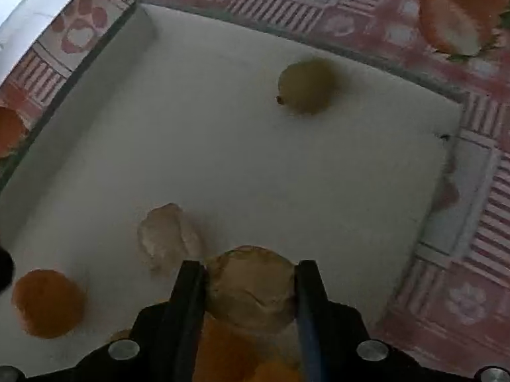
Q: Can you estimate how wide the yellow-green fruit @ column 305, row 84 actually is?
A: 3.0 centimetres
Q: how far apart the yellow-green fruit @ column 305, row 84 and the tray @ column 169, row 114
A: 8.3 centimetres
Q: Which is closer to the camera if you compare the yellow-green fruit @ column 305, row 84 and the tray?
A: the yellow-green fruit
